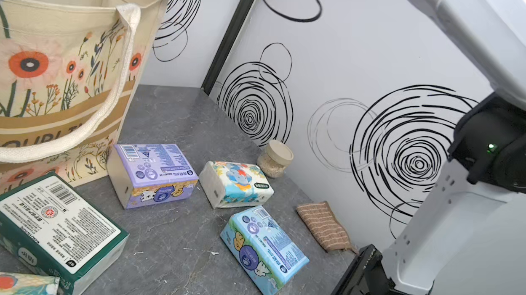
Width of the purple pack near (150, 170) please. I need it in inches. 5.6 inches
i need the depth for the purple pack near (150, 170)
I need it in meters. 0.486 meters
